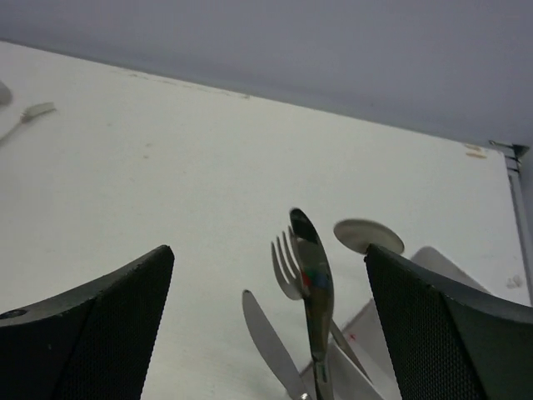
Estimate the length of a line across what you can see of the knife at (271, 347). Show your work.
Physical span ~ 1.6 cm
Edge pixels: (260, 354), (280, 342)
Span in pixels = sqrt((280 - 260)**2 + (354 - 342)**2) = 23 px
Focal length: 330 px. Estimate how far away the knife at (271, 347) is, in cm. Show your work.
Depth = focal length * physical span / span in pixels = 330 * 1.6 / 23 = 23.0 cm
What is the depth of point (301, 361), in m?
0.32
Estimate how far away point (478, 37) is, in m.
0.46
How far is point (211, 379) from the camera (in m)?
0.31
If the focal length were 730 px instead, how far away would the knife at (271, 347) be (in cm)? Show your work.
Depth = focal length * physical span / span in pixels = 730 * 1.6 / 23 = 50.8 cm
